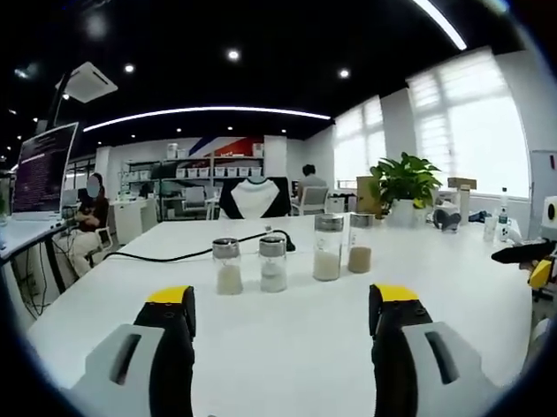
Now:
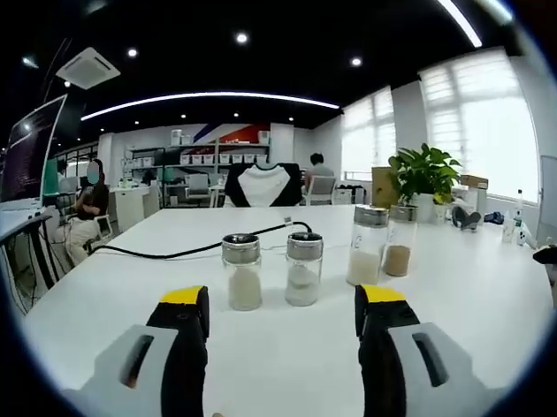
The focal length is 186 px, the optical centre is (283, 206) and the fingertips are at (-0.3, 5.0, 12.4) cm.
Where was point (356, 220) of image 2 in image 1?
[316, 227]
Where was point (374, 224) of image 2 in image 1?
[330, 230]
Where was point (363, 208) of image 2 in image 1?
[322, 218]
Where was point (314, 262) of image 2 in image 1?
[279, 259]
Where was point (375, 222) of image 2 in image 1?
[331, 228]
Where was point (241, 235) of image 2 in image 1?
[229, 239]
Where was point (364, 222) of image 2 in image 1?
[322, 228]
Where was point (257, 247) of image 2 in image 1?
[237, 247]
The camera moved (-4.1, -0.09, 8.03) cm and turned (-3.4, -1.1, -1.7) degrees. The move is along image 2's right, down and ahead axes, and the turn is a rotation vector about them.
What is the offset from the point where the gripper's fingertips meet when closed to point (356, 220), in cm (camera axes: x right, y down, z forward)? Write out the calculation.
Match in image 1: (316, 227)
Lens distortion: too large to triangulate
Depth by eye: about 25.2 cm
Right of the camera: about 10.5 cm
Down from the camera: about 2.0 cm
Offset = (right, down, depth) - fingertips = (10.5, 2.0, 25.2) - (-0.3, 5.0, 12.4) = (10.8, -3.0, 12.8) cm
Would closing now pinch that exact spot? no
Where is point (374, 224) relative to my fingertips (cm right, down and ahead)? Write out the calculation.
Match in image 1: (330, 230)
Lens distortion: too large to triangulate
Depth by eye: about 23.7 cm
Right of the camera: about 12.6 cm
Down from the camera: about 2.6 cm
Offset = (right, down, depth) - fingertips = (12.6, 2.6, 23.7) - (-0.3, 5.0, 12.4) = (12.9, -2.4, 11.3) cm
Would closing now pinch that exact spot? no
